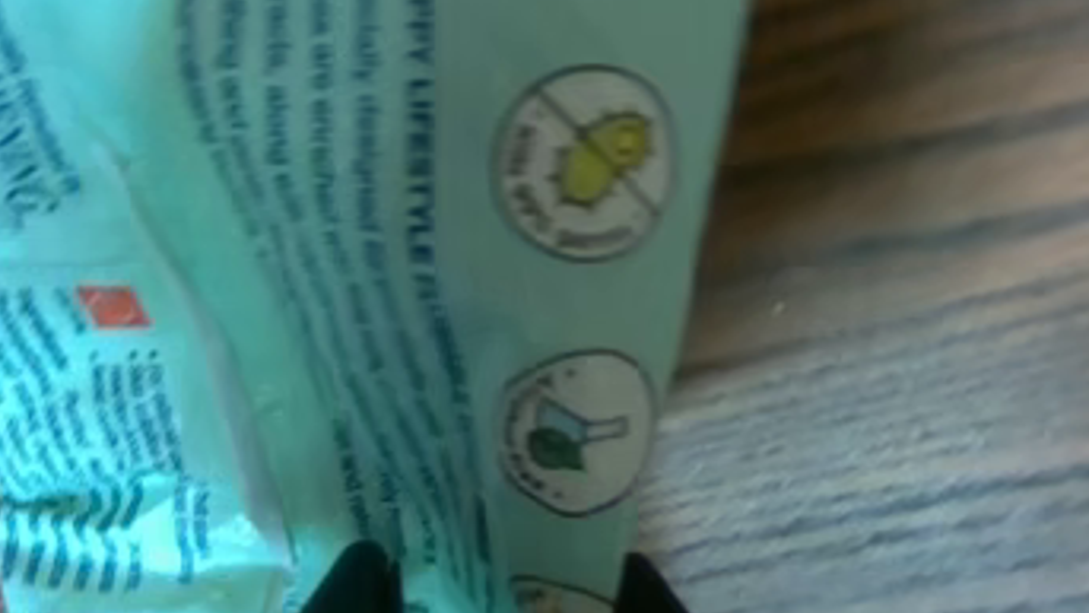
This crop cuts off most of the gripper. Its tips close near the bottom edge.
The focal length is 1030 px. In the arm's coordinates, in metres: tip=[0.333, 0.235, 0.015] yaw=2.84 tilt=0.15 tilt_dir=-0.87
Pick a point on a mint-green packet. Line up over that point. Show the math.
Mint-green packet: at (277, 23)
Going straight down, the gripper lands at: (526, 602)
Gap right in the image ≈ -0.017 m
Gap up in the image ≈ 0.053 m
Image right, in the arm's axes = (cos(yaw), sin(yaw)) = (cos(2.84), sin(2.84)) = (-0.955, 0.297)
Image up, in the arm's axes = (-sin(yaw), cos(yaw)) = (-0.297, -0.955)
Move = gap right × image right + gap up × image up = -0.017 × (-0.955, 0.297) + 0.053 × (-0.297, -0.955) = (0.000, -0.056) m
Goal = tip + move = (0.333, 0.235) + (0.000, -0.056) = (0.333, 0.179) m
Length of the move = √(0.000² + (-0.056)²) = 0.056 m
Lined up already (within 0.02 m)? 0.056 ≥ 0.02, so no
